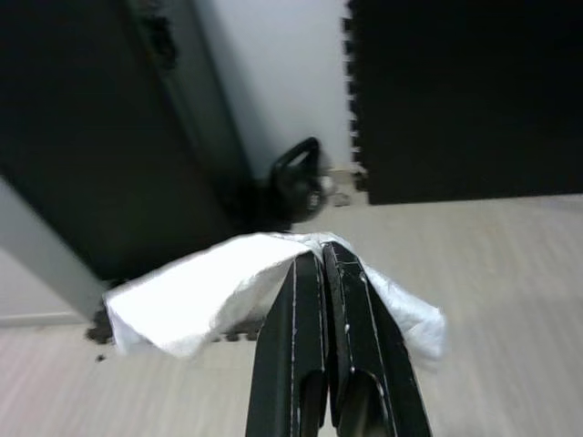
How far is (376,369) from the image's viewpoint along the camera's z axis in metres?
0.07

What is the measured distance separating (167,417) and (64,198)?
538 millimetres

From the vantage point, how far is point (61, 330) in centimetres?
100.6

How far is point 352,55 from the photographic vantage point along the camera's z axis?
0.83m

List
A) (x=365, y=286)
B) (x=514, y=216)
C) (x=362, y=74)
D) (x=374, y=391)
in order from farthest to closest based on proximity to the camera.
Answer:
(x=514, y=216), (x=362, y=74), (x=365, y=286), (x=374, y=391)

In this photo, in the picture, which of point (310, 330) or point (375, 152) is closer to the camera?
point (310, 330)

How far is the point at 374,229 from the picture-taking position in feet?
3.56

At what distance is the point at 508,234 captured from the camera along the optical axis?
0.99m

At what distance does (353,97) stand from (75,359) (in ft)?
3.20

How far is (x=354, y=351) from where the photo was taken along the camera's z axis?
2.62 inches

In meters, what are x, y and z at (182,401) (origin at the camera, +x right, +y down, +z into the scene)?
(-0.252, 0.409, 0.829)

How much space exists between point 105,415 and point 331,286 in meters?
0.97

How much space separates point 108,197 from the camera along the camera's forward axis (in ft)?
2.63

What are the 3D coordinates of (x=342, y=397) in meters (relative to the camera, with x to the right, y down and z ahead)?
(0.009, 0.033, 0.068)

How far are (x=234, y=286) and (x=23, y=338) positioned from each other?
1206 millimetres

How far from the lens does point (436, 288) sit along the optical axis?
916mm

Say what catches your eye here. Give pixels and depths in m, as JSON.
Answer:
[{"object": "white tissue", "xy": [192, 301], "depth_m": 0.106}]

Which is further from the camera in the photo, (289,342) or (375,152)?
(375,152)
